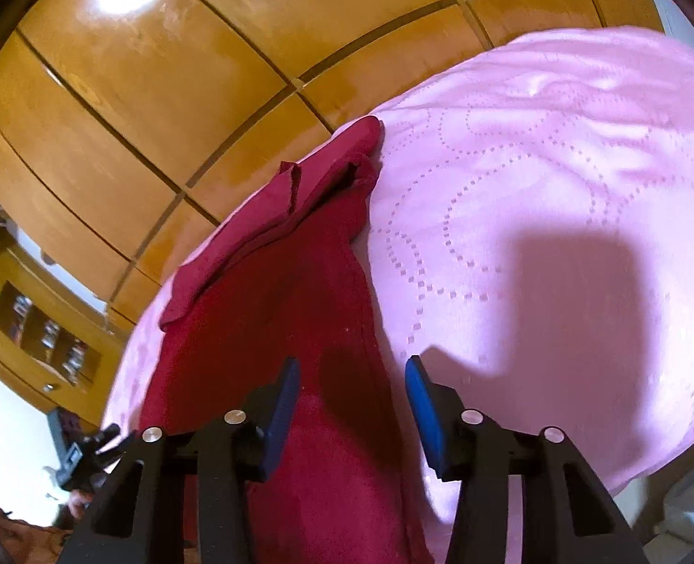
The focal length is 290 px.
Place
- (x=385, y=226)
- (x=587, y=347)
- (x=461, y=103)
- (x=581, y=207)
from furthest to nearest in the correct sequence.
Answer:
(x=461, y=103) > (x=385, y=226) > (x=581, y=207) > (x=587, y=347)

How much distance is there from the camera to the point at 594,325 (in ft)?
0.32

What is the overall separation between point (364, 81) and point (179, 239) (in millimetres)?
650

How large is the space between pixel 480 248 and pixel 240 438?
0.16 meters

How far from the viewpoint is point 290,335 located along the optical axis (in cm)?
19.5

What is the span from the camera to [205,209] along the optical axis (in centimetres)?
67.9

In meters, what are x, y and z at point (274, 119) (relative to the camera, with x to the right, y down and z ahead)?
(-0.156, -0.349, 0.536)

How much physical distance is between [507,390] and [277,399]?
100mm

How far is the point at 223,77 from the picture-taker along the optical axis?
0.44 meters

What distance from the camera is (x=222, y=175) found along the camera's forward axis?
621 millimetres

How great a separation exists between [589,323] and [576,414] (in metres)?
0.04

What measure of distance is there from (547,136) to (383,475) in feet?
0.89

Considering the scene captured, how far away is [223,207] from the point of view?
68.6cm

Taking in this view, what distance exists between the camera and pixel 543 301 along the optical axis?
121 millimetres

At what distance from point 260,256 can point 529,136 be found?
12.00 inches

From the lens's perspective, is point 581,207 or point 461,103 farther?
point 461,103

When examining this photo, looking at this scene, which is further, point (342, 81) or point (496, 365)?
point (342, 81)

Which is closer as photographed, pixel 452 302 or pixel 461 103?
pixel 452 302

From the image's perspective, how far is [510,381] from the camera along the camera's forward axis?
0.11m

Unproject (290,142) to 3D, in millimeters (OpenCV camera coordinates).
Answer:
(-128, -311, 585)

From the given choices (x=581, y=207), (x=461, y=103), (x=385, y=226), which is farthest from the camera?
(x=461, y=103)

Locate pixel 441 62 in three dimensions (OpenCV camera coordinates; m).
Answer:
(0.189, -0.457, 0.445)

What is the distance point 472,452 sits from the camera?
64mm
